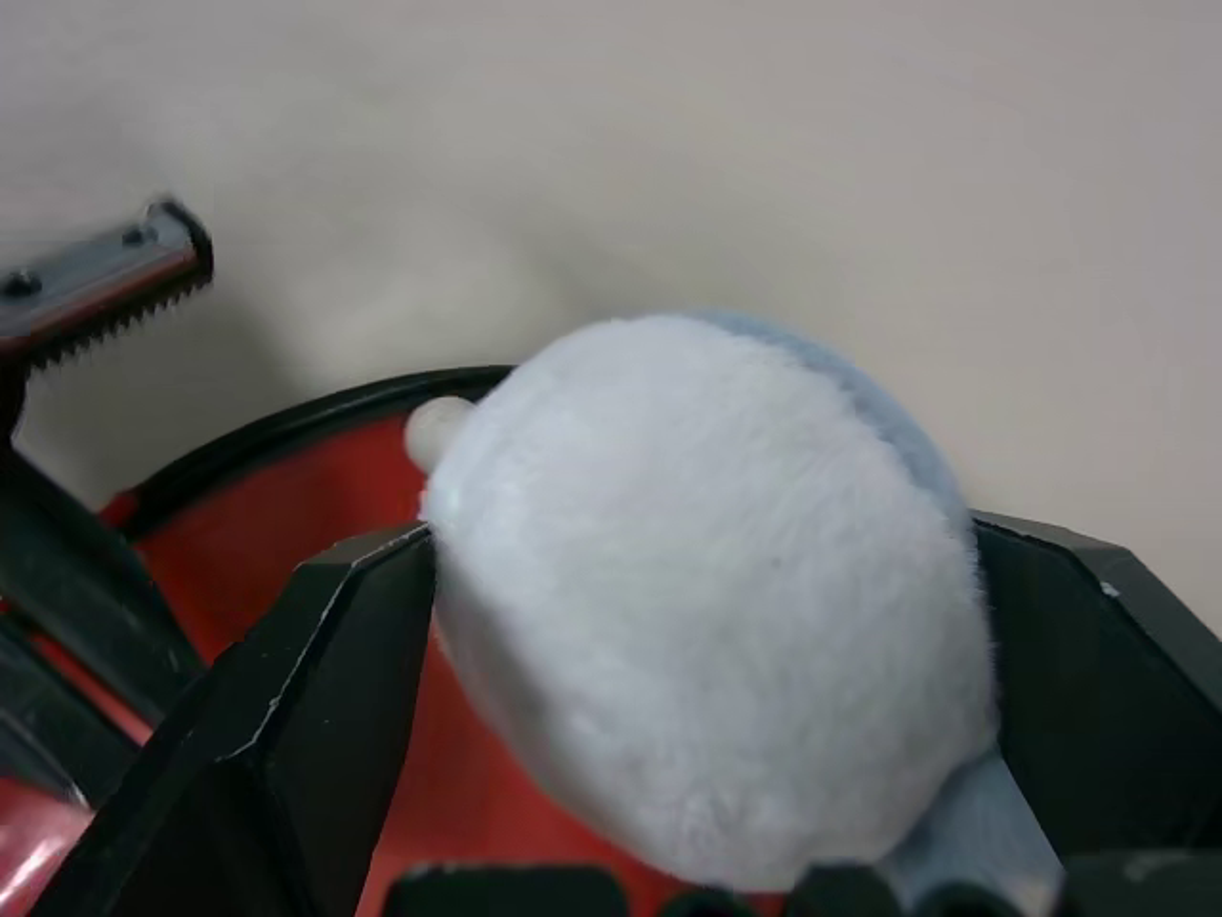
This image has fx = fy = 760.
(1) I'm curious how wide the white plush ball near x=711, y=616 is.
Solution: 7.0 centimeters.
